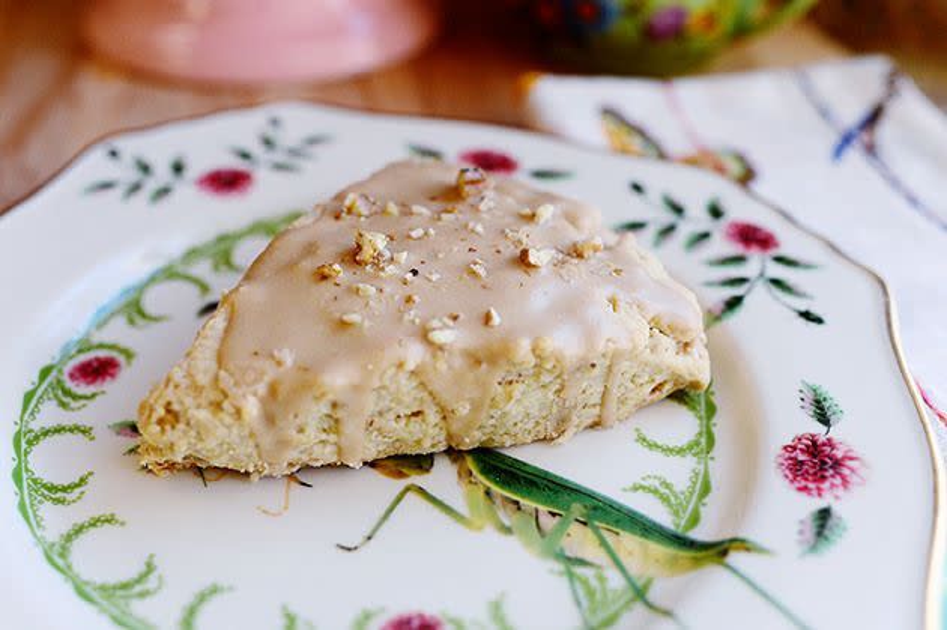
Between the spot at x=263, y=170 and the spot at x=510, y=360, the lens is nearest to the spot at x=510, y=360.
The spot at x=510, y=360 and the triangular scone seen at x=427, y=333 sit about 0.7 inches from each other.
From the lens, the triangular scone seen at x=427, y=333 is about 12.4 inches away.
The spot at x=379, y=511 is at a depth of 12.5 inches.
The photo places the spot at x=838, y=318 at a depth of 14.0 inches.
